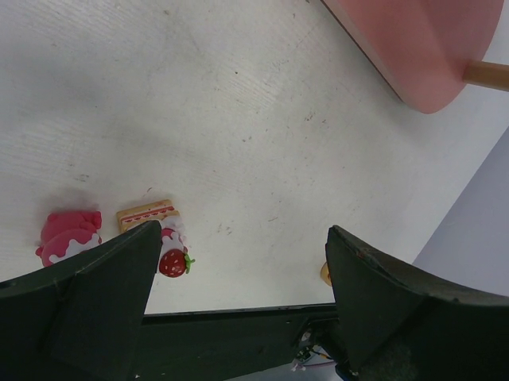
To set a cup down as far from the pink board located at (421,43) as possible, which side of the image should it go on, right or left? Format: JSON -> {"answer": "left"}
Is the wooden post located at (487,75) neither right of the centre nor in the exact middle of the photo? Format: JSON -> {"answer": "no"}
Would packing the wooden post located at (487,75) away shrink the tally of items left of the gripper in the camera's view? Format: JSON -> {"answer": "no"}
